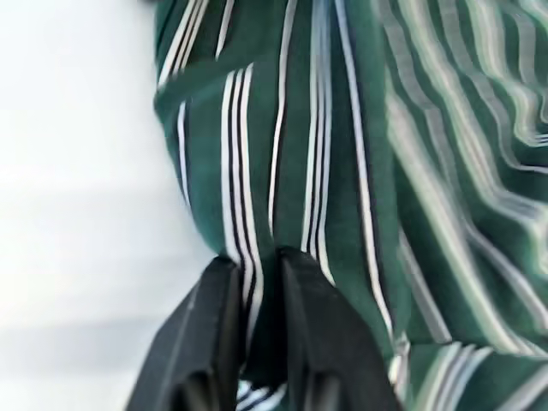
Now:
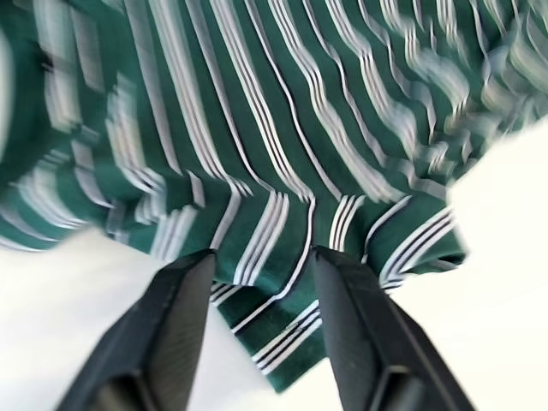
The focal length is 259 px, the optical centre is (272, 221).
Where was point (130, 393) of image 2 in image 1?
on the gripper
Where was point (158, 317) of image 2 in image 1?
on the gripper
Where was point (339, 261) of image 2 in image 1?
on the gripper
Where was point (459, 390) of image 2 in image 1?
on the gripper
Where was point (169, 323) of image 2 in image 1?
on the gripper
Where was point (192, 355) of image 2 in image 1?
on the gripper
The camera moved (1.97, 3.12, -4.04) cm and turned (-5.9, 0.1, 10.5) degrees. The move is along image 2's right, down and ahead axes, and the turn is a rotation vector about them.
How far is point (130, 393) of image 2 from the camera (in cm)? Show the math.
Same point in image 1: it moves with the camera, so can't triangulate
Depth ≈ 5.5 cm
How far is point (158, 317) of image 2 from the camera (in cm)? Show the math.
Same point in image 1: it moves with the camera, so can't triangulate
Depth ≈ 6.1 cm
